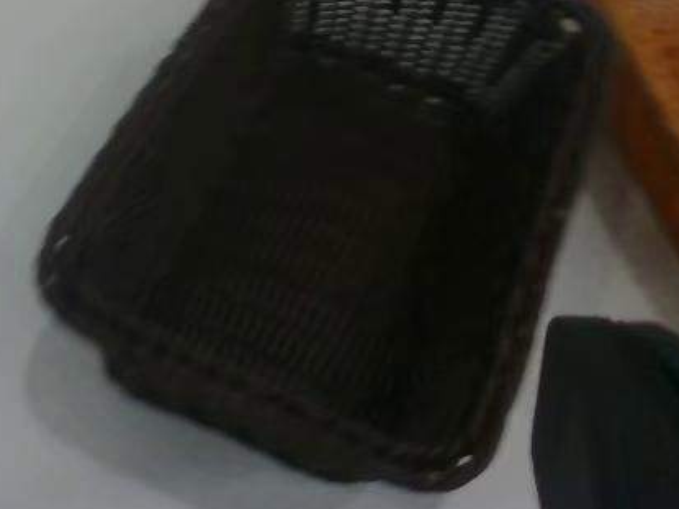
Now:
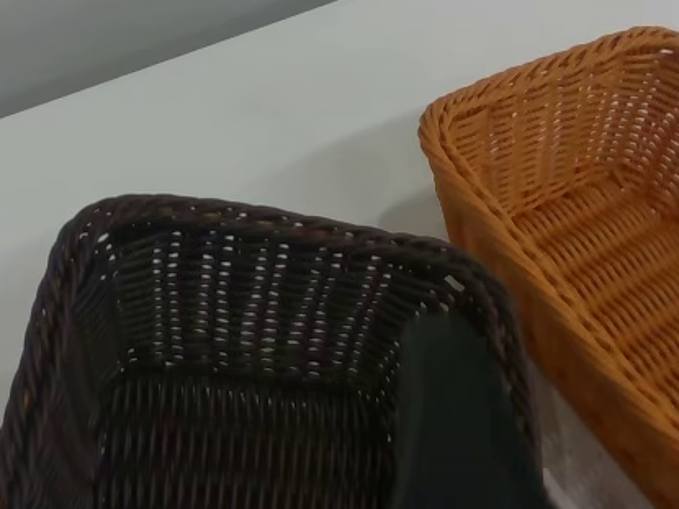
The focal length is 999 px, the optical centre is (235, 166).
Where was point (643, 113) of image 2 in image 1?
out of view
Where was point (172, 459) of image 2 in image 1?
[305, 108]
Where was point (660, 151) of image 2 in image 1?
out of view
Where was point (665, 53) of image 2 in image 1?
out of view
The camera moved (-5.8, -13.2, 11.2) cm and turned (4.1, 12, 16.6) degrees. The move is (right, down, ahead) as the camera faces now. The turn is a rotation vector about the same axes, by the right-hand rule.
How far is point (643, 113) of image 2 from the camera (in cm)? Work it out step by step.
Match in image 1: out of view, so can't triangulate
Depth ≈ 61.0 cm
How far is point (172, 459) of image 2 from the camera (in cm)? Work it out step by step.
Match in image 1: (305, 108)
Lens distortion: small
Without the rotation = (305, 108) rotated by (-4.1, -12, -16.6) degrees = (88, 191)
Parallax in y = 191 − 459 = -268 px
Pixels from centre = 191 − 166 = 25 px
Depth = (focal length × move down − pixels from centre × move ahead) ÷ parallax = (999 × (-13.2) − 25 × 11.2) ÷ (-268) = (-13186.8 − 280) ÷ (-268) = -13466.8 ÷ (-268) = 50.2 cm
